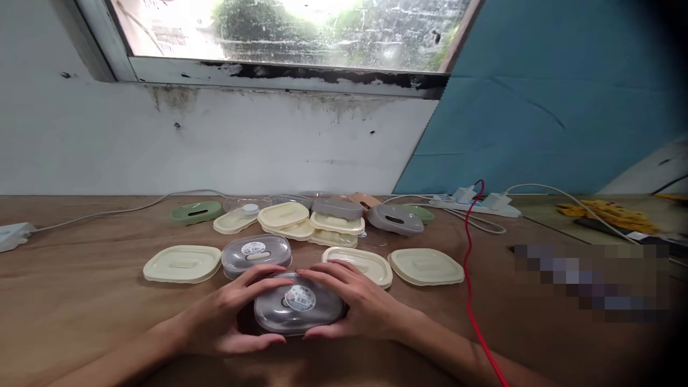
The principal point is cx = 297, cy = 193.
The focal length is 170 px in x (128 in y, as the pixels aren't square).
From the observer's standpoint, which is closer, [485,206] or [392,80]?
[392,80]

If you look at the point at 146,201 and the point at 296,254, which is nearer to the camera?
the point at 296,254

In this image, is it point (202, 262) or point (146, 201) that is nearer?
point (202, 262)

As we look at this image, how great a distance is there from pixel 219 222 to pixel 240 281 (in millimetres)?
261

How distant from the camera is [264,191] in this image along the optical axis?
648 millimetres

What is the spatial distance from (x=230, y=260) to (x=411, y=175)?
0.679m

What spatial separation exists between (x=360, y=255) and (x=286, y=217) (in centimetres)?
20.1

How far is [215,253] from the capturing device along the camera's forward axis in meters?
0.360

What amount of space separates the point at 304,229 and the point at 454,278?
31.3 cm

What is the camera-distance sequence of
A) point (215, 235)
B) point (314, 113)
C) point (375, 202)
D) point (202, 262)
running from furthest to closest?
point (375, 202) > point (314, 113) > point (215, 235) > point (202, 262)

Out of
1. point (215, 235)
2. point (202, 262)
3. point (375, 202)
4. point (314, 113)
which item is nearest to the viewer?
point (202, 262)

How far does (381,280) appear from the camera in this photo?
311 mm

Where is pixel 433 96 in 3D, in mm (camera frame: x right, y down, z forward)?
(397, -377, 498)

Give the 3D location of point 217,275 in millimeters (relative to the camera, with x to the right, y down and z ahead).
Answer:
(-153, 208, 328)

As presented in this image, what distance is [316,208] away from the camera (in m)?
0.456

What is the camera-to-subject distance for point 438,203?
1.998 ft

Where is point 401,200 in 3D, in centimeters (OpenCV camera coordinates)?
(40.5, 3.5, 65.9)

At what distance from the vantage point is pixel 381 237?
1.425ft

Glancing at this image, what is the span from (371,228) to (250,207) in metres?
0.349

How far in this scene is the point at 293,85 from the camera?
0.466m

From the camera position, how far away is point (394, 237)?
1.437 feet

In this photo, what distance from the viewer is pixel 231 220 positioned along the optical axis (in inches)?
18.48

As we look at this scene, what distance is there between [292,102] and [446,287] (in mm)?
644
